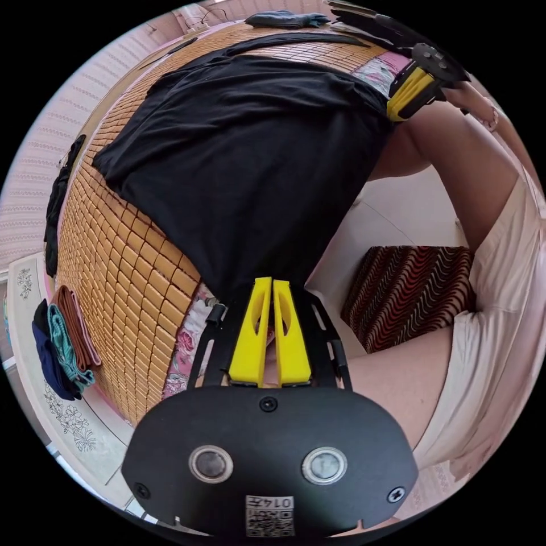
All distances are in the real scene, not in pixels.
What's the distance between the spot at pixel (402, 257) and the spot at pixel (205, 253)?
46.2 centimeters
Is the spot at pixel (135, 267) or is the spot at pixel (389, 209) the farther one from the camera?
The spot at pixel (389, 209)
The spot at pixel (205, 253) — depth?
17.5 centimeters
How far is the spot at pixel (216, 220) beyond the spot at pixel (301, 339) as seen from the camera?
9.3 centimeters
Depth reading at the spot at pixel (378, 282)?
42.6 centimeters
